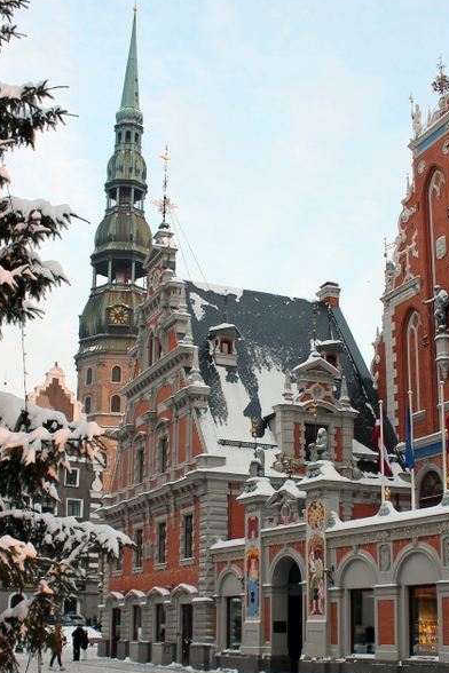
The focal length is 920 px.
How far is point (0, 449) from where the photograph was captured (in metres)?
7.17

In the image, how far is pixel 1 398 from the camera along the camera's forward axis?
774 cm

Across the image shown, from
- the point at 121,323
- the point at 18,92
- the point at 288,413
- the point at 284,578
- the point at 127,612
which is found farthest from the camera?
the point at 121,323

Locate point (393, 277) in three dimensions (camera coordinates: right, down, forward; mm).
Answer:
(6531, -2259, 35875)

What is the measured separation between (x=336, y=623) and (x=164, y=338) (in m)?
18.5

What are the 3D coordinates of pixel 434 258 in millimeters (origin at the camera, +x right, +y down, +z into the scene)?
(7520, -2786, 33235)

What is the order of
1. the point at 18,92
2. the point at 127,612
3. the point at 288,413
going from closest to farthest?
1. the point at 18,92
2. the point at 288,413
3. the point at 127,612

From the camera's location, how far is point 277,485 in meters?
34.2

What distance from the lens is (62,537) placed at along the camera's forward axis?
7.66m

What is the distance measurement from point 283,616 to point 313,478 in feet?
18.5

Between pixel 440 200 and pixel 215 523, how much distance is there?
581 inches

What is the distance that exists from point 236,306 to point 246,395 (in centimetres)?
581

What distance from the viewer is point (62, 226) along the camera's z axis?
8.11 m

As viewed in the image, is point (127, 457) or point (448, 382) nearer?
point (448, 382)

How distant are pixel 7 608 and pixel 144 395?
36819 millimetres

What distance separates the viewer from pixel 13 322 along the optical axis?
8070mm

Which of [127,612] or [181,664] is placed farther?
[127,612]

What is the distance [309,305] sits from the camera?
4548cm

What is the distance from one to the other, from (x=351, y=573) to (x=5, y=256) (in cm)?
2040

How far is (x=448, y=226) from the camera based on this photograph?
107 ft

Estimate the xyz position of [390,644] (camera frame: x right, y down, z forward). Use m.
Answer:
(4.40, 8.19, 23.90)

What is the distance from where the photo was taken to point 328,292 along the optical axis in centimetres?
4586

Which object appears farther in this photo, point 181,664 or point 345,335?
point 345,335
